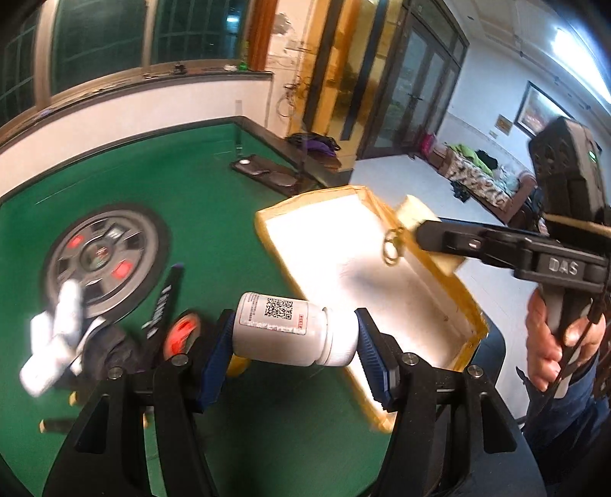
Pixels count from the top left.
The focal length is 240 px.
### Which object, pixel [388, 142] or pixel [478, 337], has more distance to the camera?
Pixel [388, 142].

### From this vantage point, how far off is pixel [359, 155] (m)? A rough figure will do.
2.5 metres.

### How far away from the viewer does pixel [470, 267] sit (m)? A rough figure will do.
1.8 metres.

### Find how much deeper pixel [408, 120] is than pixel [226, 69] in this image. Give it in m. A rough figure will do.
1.6 metres.

### what depth is pixel [323, 55] at
Give it in m. A rough figure will do.
1.2 metres.

